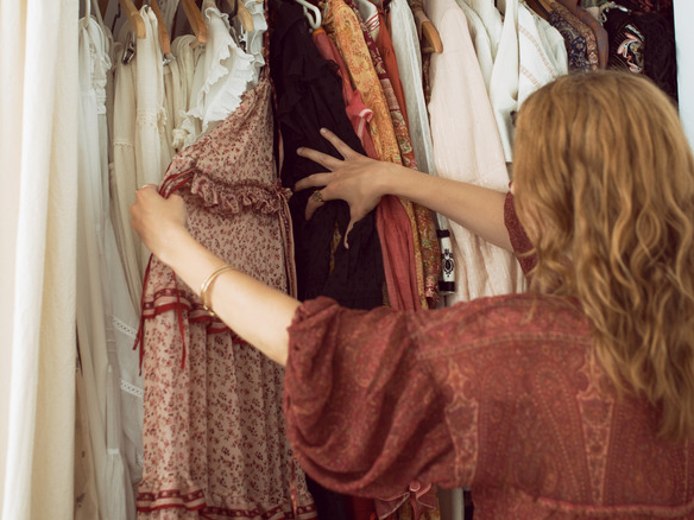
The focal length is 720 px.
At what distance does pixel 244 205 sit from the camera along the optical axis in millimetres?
1424

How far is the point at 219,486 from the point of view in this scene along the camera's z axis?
1.33 m

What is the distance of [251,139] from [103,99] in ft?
0.91

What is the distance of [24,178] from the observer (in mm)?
1078

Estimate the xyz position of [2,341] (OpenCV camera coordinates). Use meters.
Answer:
(-0.50, 0.12, 1.09)

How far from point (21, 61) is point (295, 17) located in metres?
0.59

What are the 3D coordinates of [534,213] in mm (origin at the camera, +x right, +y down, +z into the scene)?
(269, -67, 1020)

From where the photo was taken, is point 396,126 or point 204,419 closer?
point 204,419

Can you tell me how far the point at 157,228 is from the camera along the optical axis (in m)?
1.22

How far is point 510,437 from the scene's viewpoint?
96 centimetres

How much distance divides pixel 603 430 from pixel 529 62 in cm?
93

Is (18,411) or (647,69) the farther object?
(647,69)

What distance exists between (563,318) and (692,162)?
11.6 inches

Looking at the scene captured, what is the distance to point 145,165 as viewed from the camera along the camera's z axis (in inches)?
54.5

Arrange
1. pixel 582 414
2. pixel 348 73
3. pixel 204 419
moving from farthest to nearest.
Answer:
pixel 348 73, pixel 204 419, pixel 582 414

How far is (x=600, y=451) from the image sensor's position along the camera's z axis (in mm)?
949

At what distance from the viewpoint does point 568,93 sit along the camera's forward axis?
100cm

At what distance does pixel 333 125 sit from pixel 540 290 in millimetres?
620

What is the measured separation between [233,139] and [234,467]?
620 mm

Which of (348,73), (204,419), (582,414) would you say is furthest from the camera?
(348,73)

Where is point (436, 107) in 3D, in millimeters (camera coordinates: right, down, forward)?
(199, -338, 1581)

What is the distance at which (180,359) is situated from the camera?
1257 millimetres

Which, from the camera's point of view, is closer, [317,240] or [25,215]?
[25,215]
